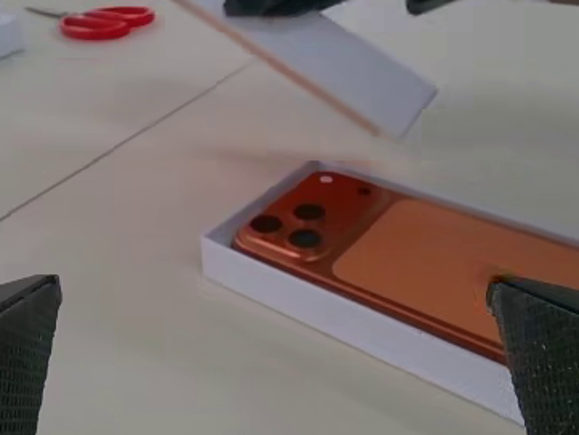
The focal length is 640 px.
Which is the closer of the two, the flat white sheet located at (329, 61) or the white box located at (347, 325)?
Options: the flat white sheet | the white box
the white box
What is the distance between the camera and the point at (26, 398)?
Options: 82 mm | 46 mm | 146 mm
82 mm
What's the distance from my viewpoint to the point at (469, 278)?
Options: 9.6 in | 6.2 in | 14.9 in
9.6 in
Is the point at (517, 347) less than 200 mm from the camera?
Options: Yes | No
Yes
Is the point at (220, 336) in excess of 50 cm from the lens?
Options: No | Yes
No
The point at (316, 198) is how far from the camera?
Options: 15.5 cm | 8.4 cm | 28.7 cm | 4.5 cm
28.7 cm
